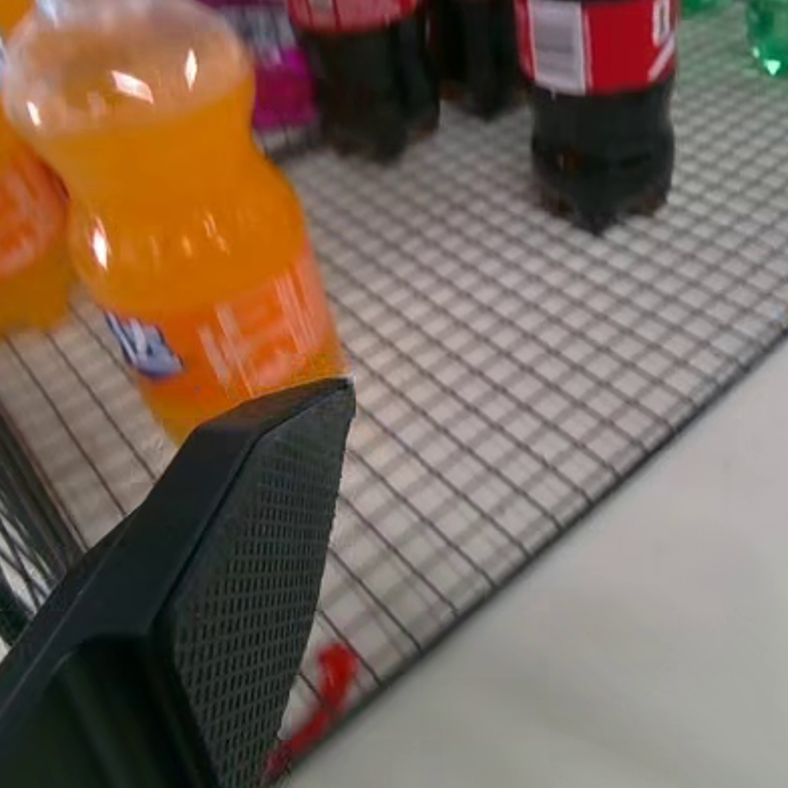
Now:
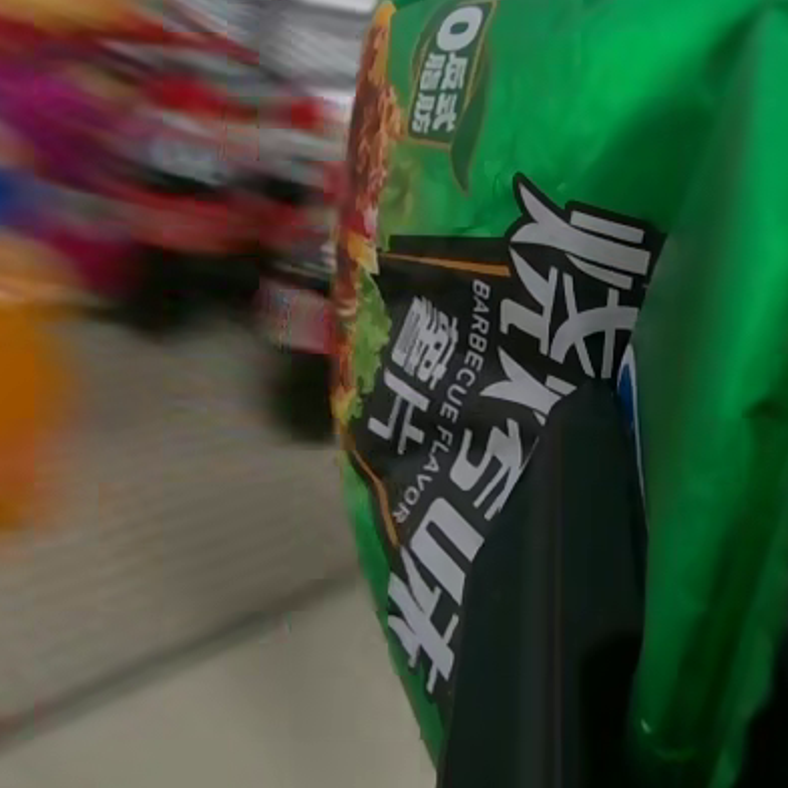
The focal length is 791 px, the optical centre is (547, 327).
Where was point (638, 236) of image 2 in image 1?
moved
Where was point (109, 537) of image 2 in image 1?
[363, 416]
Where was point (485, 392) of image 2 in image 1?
moved
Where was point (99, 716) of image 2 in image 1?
[439, 656]
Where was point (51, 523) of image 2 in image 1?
hidden
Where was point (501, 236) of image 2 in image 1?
moved
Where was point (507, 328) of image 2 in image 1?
moved
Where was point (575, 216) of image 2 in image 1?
moved
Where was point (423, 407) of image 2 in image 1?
moved
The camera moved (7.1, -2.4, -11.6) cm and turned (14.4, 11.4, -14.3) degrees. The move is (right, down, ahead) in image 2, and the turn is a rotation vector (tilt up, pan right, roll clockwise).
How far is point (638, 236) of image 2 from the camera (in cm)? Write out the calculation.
Same point in image 1: it moved, so can't triangulate
Estimated depth ≈ 9.0 cm
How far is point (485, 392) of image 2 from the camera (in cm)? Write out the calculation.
Same point in image 1: it moved, so can't triangulate
Estimated depth ≈ 11.6 cm
